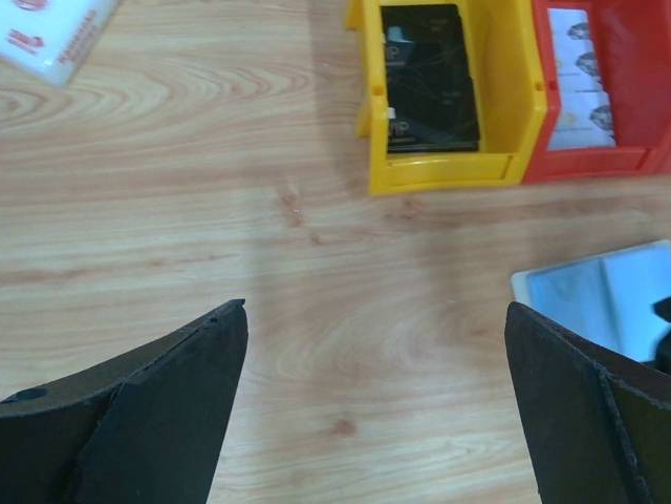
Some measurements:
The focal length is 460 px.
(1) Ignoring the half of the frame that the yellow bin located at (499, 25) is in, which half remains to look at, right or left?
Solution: left
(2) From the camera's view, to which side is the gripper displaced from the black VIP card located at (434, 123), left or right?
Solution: left
